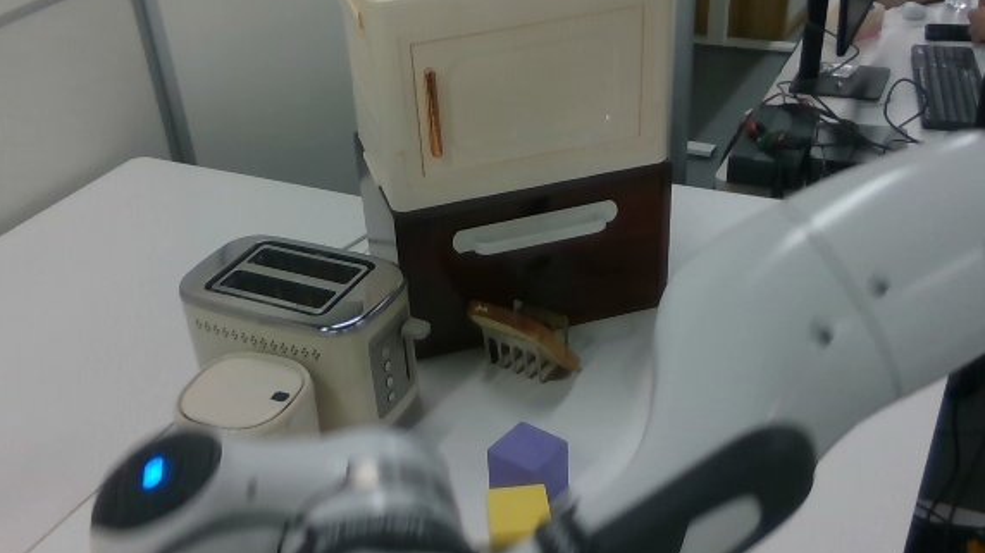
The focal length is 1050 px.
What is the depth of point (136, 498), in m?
0.483
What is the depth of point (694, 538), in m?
0.438
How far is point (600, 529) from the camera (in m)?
0.433
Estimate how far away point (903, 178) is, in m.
0.464
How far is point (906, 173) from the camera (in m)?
0.465
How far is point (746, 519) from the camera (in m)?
0.444
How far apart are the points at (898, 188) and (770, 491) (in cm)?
14.5
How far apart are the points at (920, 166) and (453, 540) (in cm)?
27.0
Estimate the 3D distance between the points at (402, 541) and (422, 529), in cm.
1.5
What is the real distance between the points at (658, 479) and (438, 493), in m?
0.123
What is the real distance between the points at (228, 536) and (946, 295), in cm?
33.6
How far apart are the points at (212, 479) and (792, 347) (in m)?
0.265
